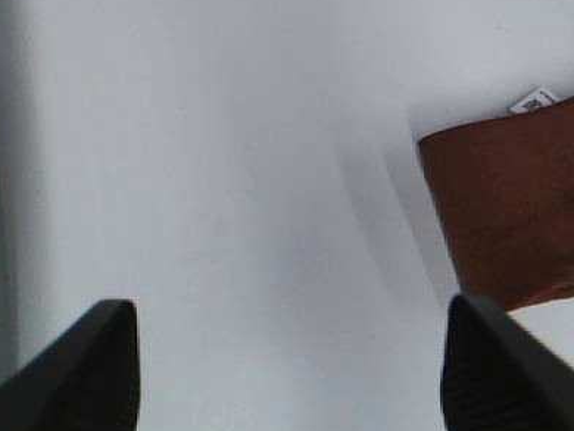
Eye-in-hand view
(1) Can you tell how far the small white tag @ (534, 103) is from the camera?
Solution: 44.2 centimetres
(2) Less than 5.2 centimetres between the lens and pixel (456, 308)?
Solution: no
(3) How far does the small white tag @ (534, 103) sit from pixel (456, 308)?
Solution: 35.9 centimetres
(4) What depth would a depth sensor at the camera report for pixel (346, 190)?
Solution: 44.5 centimetres
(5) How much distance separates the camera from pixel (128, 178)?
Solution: 44.8 centimetres
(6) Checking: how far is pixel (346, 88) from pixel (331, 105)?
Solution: 1.4 centimetres
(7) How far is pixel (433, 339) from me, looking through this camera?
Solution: 43.5 centimetres
